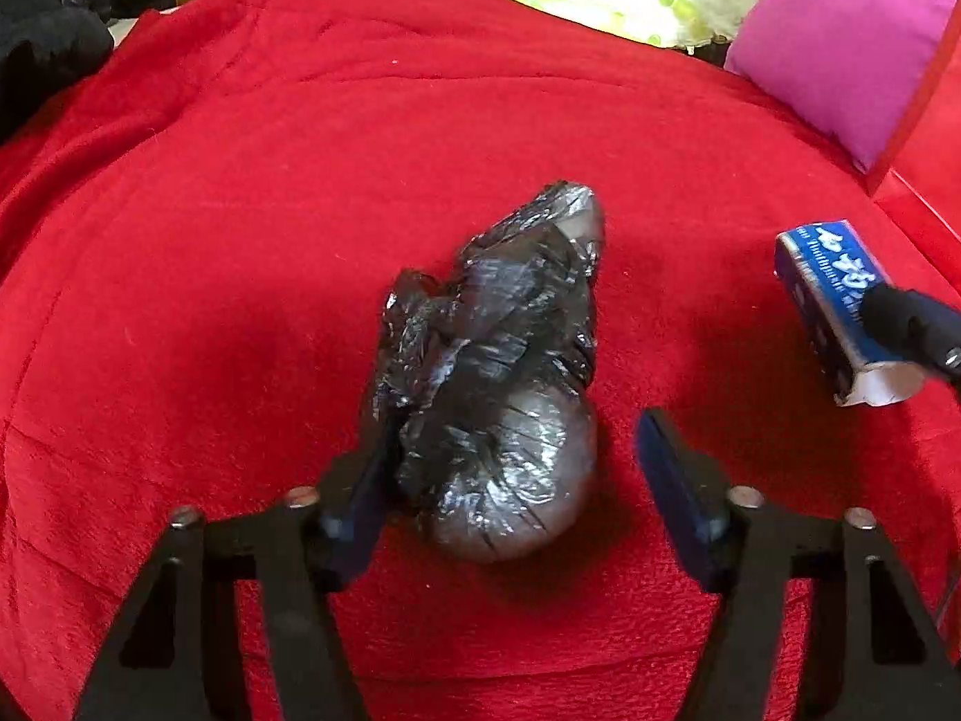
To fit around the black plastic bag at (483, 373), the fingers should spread 56 mm.
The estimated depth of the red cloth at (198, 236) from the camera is 165 mm.
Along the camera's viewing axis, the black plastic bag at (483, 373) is 94 mm out.
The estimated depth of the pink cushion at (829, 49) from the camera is 329 mm.
